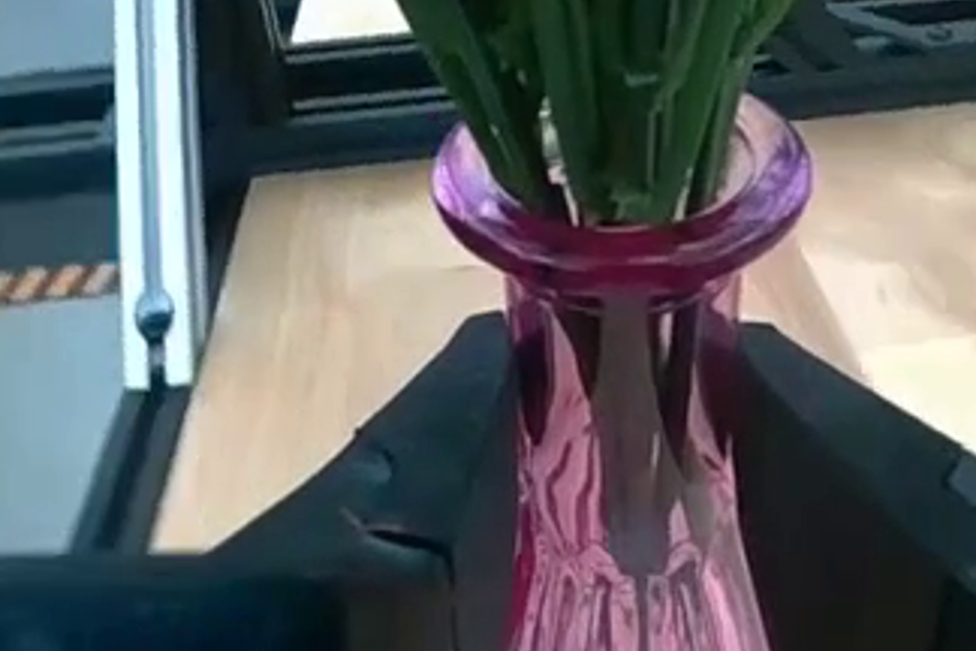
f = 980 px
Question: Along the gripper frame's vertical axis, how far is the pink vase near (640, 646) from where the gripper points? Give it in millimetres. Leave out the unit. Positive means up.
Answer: -28

